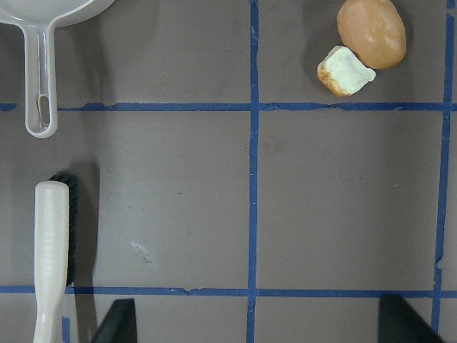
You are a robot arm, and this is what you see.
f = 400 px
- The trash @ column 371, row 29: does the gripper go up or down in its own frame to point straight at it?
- up
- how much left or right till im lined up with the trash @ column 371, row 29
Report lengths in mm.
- right: 148 millimetres
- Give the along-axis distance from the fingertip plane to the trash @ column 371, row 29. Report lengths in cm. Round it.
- approx. 30 centimetres
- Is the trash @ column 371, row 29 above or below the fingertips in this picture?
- above
